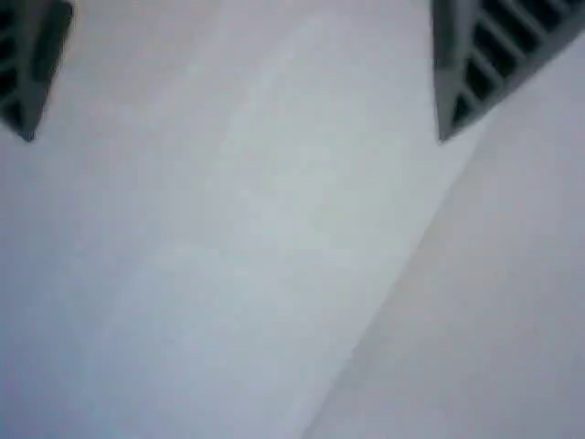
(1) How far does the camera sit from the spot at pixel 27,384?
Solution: around 23.3 cm
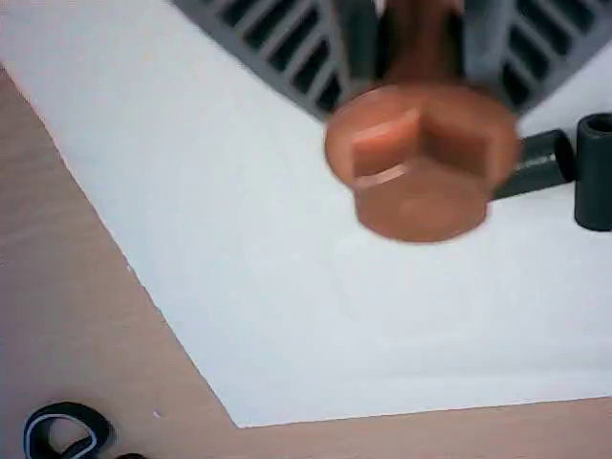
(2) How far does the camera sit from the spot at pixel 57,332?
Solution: around 24.7 cm
